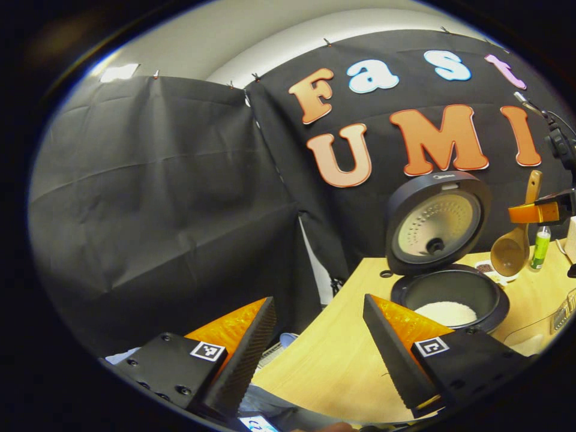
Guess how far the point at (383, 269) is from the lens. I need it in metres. 0.70
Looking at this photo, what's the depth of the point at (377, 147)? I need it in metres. 0.68
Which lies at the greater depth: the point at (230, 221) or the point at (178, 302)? point at (230, 221)
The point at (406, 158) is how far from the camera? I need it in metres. 0.61
